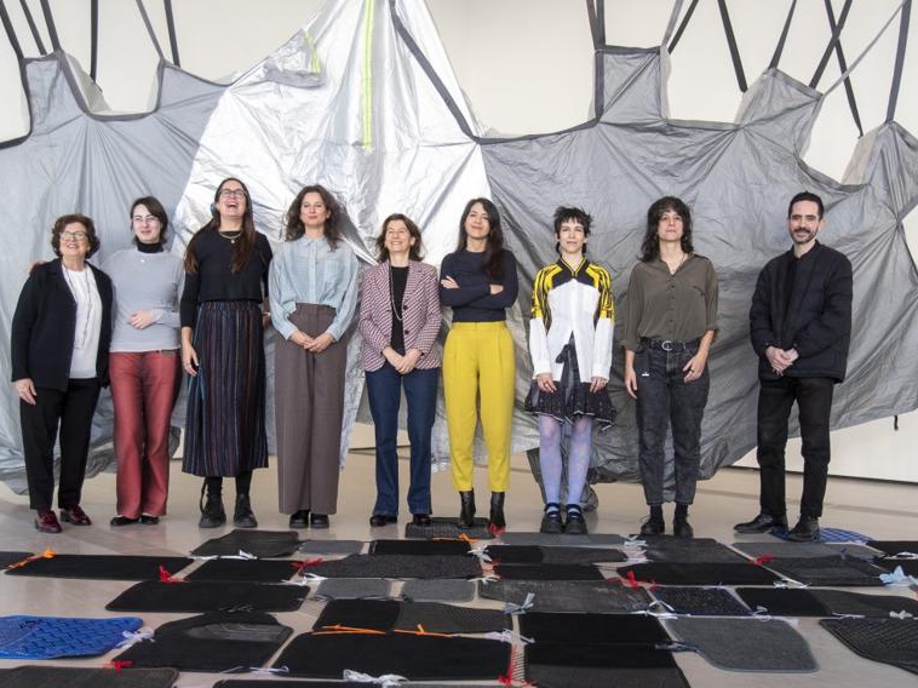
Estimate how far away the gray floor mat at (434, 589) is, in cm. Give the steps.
Edge pixels: (401, 591), (476, 591)
Physical span: about 23.3 cm
Span in the image = 476 - 401 = 75 px
Focal length: about 890 px
Distance = focal length * physical span / span in the image = 890 * 23.3 / 75 = 276.5 cm
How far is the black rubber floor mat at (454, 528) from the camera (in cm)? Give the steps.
Edge pixels: (405, 528), (488, 528)
Physical span: about 34.8 cm
Span in the image = 488 - 405 = 83 px
Distance = focal length * physical span / span in the image = 890 * 34.8 / 83 = 373.2 cm
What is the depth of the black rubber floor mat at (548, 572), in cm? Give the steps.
Edge pixels: (494, 572), (601, 572)
Physical span: about 36.0 cm
Span in the image = 601 - 494 = 107 px
Distance = focal length * physical span / span in the image = 890 * 36.0 / 107 = 299.4 cm
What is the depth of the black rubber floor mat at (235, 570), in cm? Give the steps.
Edge pixels: (194, 569), (297, 572)
Physical span: about 34.5 cm
Span in the image = sqrt((297 - 194)^2 + (572 - 569)^2) = 103 px
Distance = focal length * physical span / span in the image = 890 * 34.5 / 103 = 298.1 cm
